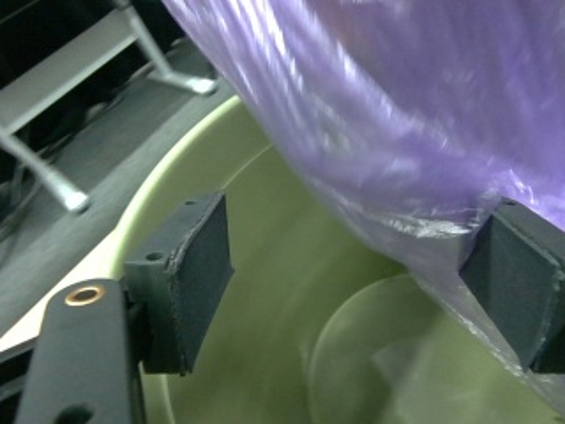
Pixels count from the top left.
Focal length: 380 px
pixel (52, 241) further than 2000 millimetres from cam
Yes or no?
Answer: no
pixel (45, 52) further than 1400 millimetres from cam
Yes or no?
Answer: yes
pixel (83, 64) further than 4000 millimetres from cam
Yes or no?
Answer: no
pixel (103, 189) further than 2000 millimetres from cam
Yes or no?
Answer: no
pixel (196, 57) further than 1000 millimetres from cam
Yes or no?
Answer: yes
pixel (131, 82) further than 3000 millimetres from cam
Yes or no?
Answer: no
